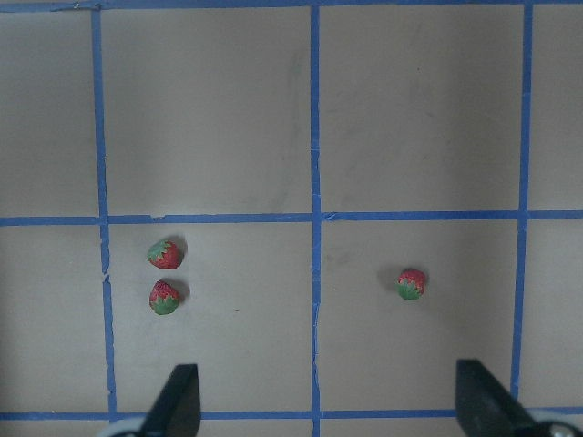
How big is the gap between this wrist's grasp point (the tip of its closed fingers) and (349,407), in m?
0.391

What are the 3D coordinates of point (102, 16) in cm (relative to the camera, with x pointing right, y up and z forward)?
(-21.0, 22.5, 46.6)

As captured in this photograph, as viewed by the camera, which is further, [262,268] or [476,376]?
[262,268]

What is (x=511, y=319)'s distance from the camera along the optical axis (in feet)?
1.636

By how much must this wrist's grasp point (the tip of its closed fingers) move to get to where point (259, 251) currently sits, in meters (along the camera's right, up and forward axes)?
(-0.051, 0.021, 0.331)

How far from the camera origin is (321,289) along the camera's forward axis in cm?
49.6

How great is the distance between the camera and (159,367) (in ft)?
1.654

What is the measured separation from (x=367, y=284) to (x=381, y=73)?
0.241 metres

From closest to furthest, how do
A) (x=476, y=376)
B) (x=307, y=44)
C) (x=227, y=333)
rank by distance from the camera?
(x=476, y=376), (x=307, y=44), (x=227, y=333)

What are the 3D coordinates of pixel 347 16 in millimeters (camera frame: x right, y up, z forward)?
(61, 225, 466)

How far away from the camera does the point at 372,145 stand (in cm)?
48.0

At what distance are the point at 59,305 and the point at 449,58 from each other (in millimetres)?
530

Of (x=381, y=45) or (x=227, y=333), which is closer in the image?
(x=381, y=45)

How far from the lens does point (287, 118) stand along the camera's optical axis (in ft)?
1.565

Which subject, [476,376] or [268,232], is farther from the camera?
[268,232]

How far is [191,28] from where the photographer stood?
0.467m

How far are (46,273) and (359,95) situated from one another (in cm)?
41.5

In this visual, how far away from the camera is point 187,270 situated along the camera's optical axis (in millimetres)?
494

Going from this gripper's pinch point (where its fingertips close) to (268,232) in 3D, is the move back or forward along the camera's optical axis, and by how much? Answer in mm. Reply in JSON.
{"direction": "forward", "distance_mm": 329}

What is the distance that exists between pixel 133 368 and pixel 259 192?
25.9 cm

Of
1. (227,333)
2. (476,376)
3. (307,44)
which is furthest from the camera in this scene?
(227,333)

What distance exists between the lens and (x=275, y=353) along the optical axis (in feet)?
1.649

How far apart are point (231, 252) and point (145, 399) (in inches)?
8.18

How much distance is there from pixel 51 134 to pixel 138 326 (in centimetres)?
24.2

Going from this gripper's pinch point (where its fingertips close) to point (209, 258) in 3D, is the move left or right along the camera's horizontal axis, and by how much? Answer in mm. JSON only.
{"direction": "left", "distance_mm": 109}

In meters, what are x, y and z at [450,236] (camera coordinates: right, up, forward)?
(0.183, -0.019, 0.490)

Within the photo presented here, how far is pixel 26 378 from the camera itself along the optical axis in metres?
0.504
